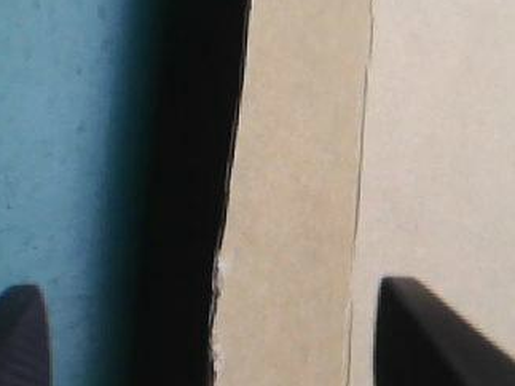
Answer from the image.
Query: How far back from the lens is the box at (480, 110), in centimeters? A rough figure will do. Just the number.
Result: 34
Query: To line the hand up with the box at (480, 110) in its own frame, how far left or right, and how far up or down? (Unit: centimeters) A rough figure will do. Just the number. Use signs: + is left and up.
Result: -12, -4
